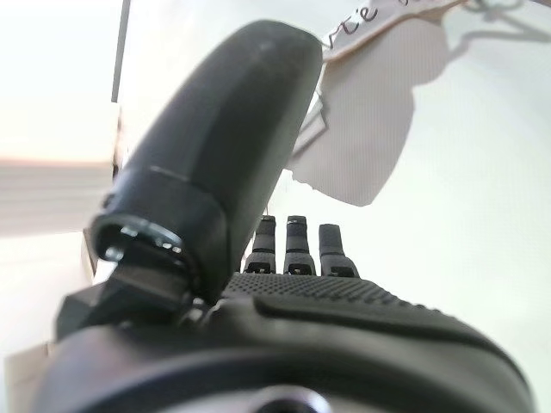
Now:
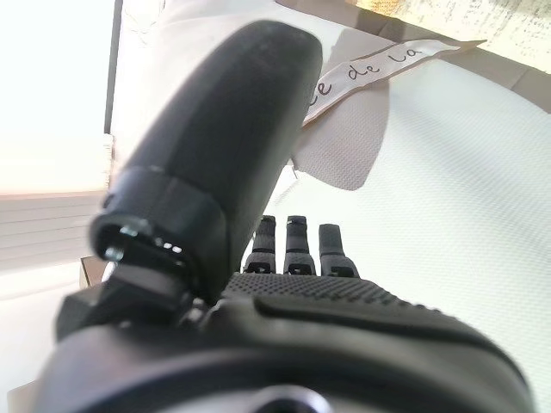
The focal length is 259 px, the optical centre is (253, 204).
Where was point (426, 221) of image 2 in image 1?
[496, 180]
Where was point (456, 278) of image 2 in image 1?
[533, 251]
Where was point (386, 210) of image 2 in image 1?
[443, 166]
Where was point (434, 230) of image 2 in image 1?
[506, 191]
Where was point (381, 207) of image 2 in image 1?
[436, 163]
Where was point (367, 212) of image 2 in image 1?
[416, 169]
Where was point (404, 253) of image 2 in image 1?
[463, 219]
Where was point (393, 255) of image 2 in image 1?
[447, 221]
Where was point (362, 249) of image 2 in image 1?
[407, 214]
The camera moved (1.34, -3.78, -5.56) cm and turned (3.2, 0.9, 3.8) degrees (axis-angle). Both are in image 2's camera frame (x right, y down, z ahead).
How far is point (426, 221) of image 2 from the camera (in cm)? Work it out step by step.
In image 1: (496, 180)
Lens distortion: small
With the camera's turn undone = (496, 180) rotated by (-3.2, -0.9, -3.8) degrees = (486, 179)
Parallax in x = 486 - 426 = 60 px
Pixels from centre = 486 - 253 = 233 px
Depth = (focal length * move right - pixels from centre * move ahead) / parallax = (259 * 1.34 - 233 * (-5.56)) / 60 = (347.06 - (-1295.48)) / 60 = 1642.54 / 60 = 27.4 cm
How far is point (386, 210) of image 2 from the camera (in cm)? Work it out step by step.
In image 1: (443, 166)
Lens distortion: small
With the camera's turn undone = (443, 166) rotated by (-3.2, -0.9, -3.8) degrees = (433, 169)
Parallax in x = 433 - 386 = 47 px
Pixels from centre = 433 - 253 = 180 px
Depth = (focal length * move right - pixels from centre * move ahead) / parallax = (259 * 1.34 - 180 * (-5.56)) / 47 = (347.06 - (-1000.8)) / 47 = 1347.86 / 47 = 28.7 cm
